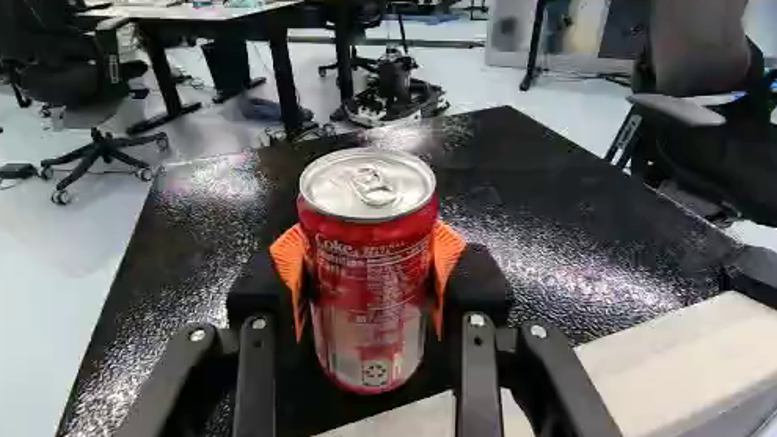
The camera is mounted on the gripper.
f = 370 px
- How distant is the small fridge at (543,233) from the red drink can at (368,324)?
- 20.4 centimetres
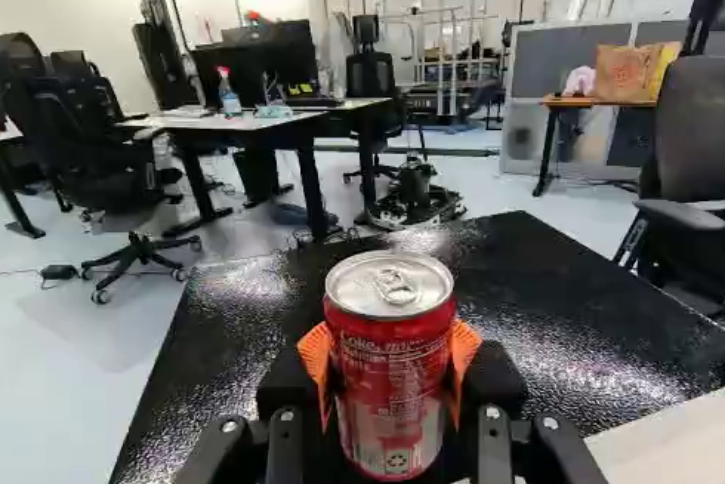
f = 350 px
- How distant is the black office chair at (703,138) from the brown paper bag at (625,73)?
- 149.2 centimetres
